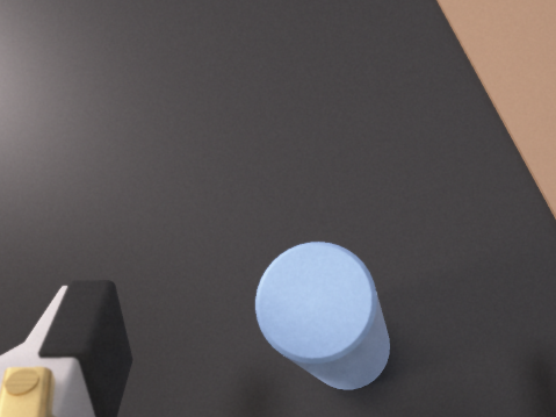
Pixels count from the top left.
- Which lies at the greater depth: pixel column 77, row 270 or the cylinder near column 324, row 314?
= pixel column 77, row 270
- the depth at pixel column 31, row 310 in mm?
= 193
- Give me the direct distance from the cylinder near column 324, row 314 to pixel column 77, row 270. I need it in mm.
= 103
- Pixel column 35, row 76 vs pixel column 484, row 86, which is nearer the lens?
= pixel column 484, row 86
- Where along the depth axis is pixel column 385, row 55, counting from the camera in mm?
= 198
